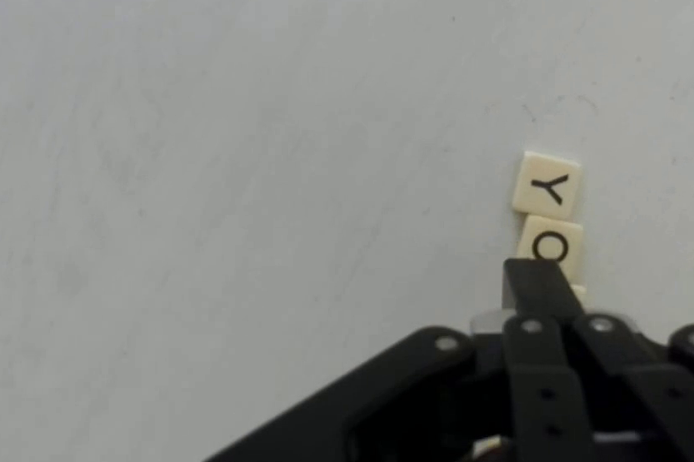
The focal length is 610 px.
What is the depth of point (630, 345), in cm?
12.1
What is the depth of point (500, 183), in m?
0.19
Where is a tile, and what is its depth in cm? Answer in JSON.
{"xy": [549, 176], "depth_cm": 19.1}
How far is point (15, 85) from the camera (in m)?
0.17
